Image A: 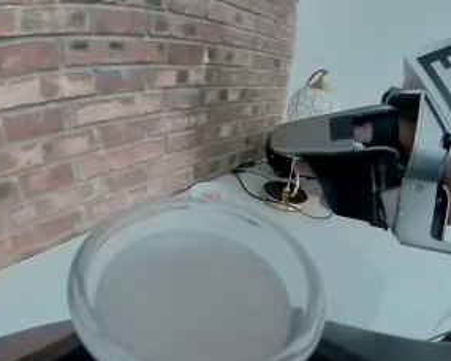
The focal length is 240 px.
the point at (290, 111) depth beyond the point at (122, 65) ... 173 mm
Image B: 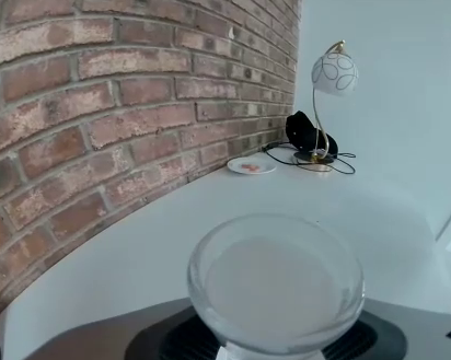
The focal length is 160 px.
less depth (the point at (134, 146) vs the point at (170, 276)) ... the point at (170, 276)
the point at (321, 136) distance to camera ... 559 mm
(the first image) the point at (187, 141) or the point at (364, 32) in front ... the point at (187, 141)
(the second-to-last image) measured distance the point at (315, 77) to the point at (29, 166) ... 706 mm
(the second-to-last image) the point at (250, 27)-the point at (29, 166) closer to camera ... the point at (29, 166)
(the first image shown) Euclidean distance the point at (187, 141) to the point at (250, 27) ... 422 mm
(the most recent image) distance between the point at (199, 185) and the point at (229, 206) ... 126 mm
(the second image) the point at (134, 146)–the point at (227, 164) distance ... 296 mm
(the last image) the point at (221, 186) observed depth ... 422 mm
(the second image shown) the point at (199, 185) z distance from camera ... 434 mm
